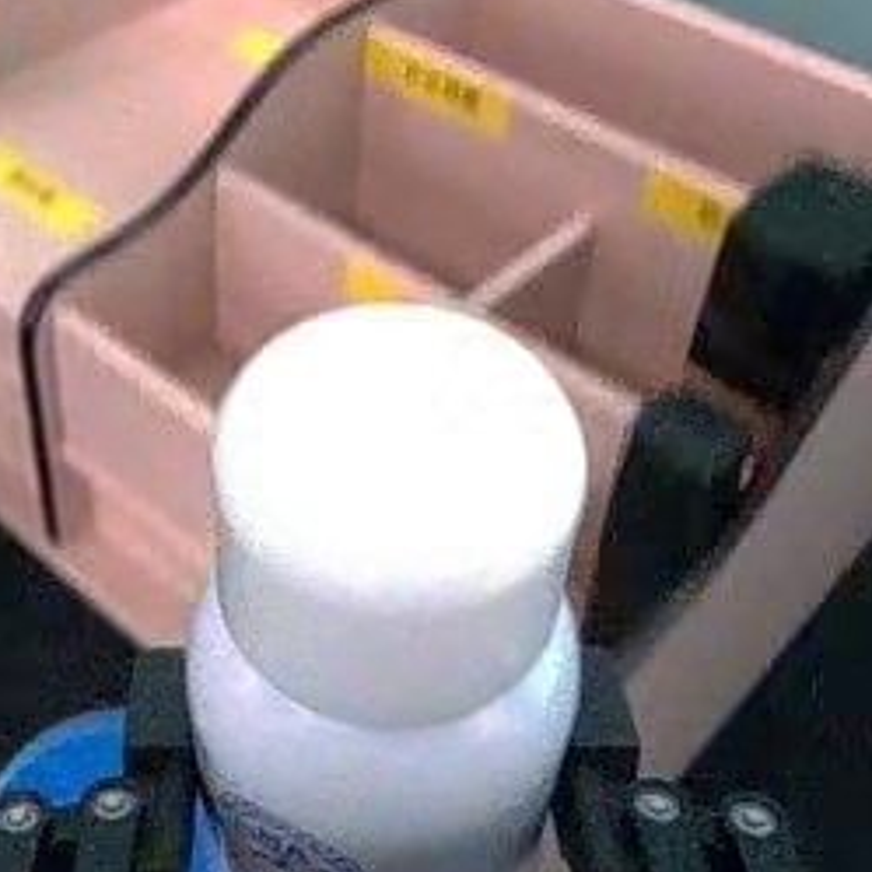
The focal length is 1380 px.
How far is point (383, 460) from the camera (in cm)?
11.7
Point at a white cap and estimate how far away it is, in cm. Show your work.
Pixel: (400, 450)
Edge pixels: (399, 306), (399, 723)
Span in the image = 723 − 306 = 417 px
Physical span ≈ 3.8 cm
Depth = focal length × physical span / span in the image = 1380 × 3.8 / 417 = 12.6 cm
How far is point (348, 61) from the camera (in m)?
0.39
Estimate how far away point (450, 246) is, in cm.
40.4
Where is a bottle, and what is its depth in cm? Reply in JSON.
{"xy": [383, 632], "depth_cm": 11.4}
